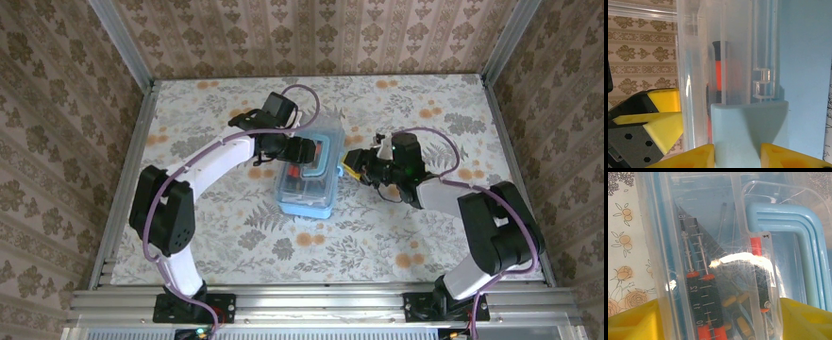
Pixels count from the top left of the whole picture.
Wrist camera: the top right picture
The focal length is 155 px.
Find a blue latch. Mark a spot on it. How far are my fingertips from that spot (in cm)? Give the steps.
Where the fingertips would meet: pixel (738, 151), depth ≈ 9.3 cm
Blue latch: pixel (745, 132), depth ≈ 8.9 cm
Forward = object depth − fingertip depth = 8.9 − 9.3 = -0.4 cm
Right of the fingertips ≈ 0.4 cm
Down from the fingertips ≈ -1.3 cm
Total distance = √(forward² + right² + down²) = √((-0.4)² + 0.4² + (-1.3)²) = 1.4 cm
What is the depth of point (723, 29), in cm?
9.3
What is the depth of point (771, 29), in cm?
10.5
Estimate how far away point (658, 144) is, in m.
0.142
